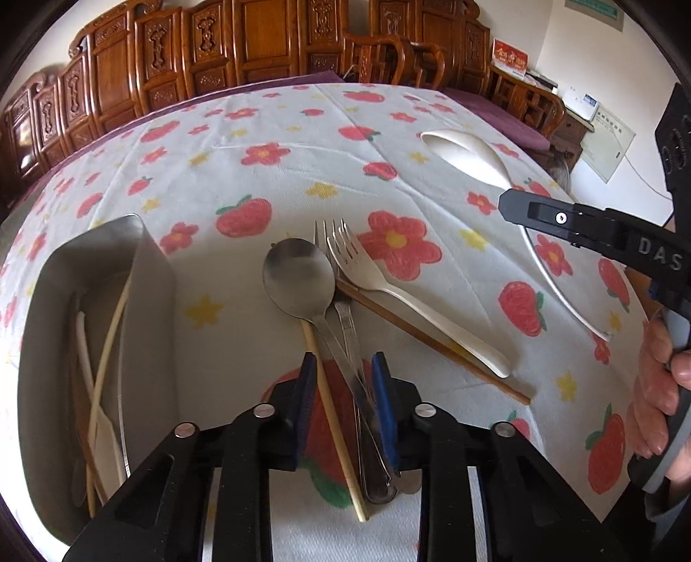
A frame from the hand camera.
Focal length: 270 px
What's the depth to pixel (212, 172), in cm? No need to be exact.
24 centimetres.
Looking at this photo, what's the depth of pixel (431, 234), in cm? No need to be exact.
21 centimetres.
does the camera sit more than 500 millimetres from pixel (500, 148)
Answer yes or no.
No.
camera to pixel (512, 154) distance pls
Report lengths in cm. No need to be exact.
34 centimetres.
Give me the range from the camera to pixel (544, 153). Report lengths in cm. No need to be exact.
77 centimetres.
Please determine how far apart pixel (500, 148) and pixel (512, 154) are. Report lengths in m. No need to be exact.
0.02 metres.
